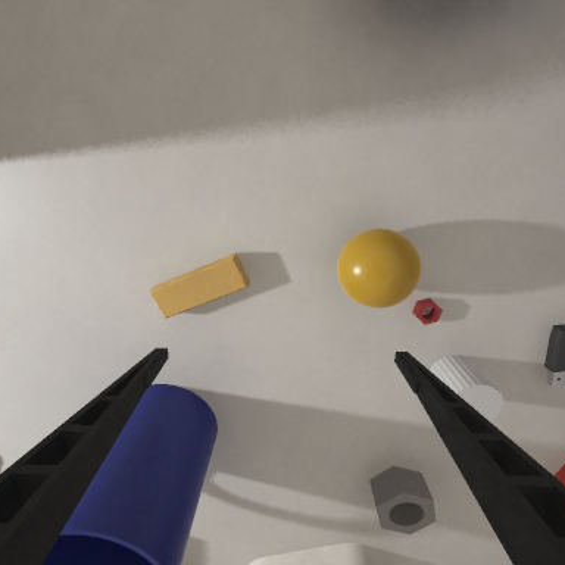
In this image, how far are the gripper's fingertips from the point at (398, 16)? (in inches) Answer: 6.0
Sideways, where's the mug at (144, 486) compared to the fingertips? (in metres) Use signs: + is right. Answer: -0.065
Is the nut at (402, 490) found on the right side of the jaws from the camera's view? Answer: Yes.
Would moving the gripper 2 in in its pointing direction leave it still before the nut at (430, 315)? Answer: Yes.
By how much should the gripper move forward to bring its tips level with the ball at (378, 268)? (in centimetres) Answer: 3.2
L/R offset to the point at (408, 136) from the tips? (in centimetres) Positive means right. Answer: +6.2
